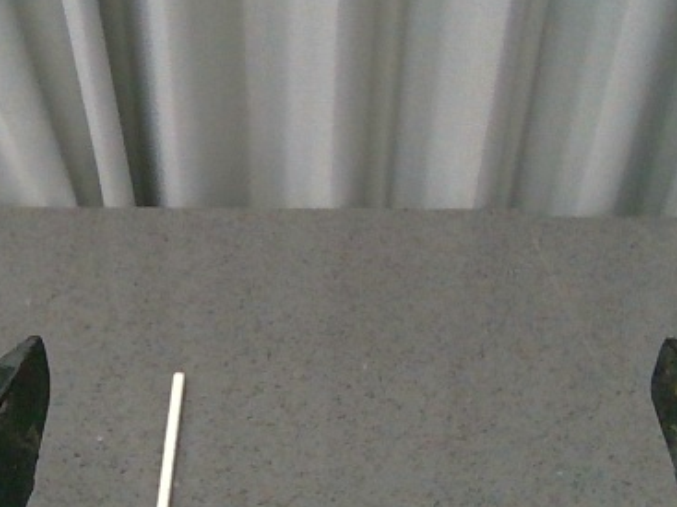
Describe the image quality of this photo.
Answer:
Slightly soft and grainy, evenly lit
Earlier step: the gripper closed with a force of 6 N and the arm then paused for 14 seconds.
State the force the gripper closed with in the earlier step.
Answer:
The gripper closed with a force of 6 N.
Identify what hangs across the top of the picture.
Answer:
It is a pale grey curtain hanging in folds.
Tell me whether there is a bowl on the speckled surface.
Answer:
No, there is no bowl on the surface.
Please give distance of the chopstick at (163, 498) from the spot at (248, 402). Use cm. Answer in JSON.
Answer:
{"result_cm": 8.6}
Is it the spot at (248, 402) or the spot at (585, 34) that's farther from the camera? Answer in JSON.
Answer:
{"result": "spot at (585, 34)"}
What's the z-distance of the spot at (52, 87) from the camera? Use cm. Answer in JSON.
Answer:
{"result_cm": 61.5}
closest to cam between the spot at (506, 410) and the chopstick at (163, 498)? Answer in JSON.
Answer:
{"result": "chopstick at (163, 498)"}
